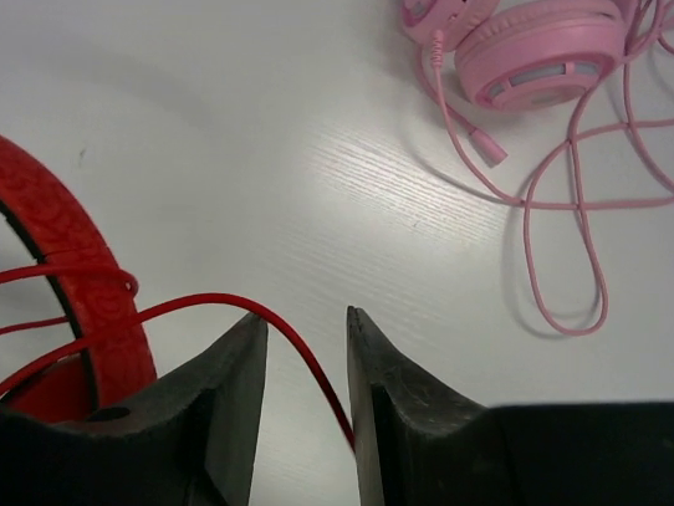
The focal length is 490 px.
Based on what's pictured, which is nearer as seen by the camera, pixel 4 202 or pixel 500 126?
pixel 4 202

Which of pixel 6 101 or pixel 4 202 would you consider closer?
pixel 4 202

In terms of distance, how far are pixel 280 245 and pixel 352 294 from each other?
0.064 metres

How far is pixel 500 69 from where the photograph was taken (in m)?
0.313

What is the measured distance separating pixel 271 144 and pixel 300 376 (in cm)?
17.2

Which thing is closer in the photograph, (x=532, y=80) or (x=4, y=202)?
(x=4, y=202)

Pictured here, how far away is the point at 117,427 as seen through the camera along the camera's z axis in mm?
64

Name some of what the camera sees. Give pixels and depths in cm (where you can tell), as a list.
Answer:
- headband [61, 235]: 13.7 cm
- red cable [190, 302]

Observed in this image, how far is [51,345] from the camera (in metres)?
0.335

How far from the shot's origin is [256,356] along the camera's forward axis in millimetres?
124

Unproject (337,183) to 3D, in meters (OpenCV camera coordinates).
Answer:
(0.000, -0.052, 0.370)

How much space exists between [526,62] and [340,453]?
0.293 meters

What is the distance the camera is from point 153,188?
350mm

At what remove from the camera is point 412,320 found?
37.3 cm

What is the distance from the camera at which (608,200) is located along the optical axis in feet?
1.316

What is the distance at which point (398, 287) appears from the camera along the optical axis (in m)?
0.372

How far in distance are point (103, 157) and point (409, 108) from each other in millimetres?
229

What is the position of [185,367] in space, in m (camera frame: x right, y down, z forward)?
(-0.030, 0.023, 0.098)
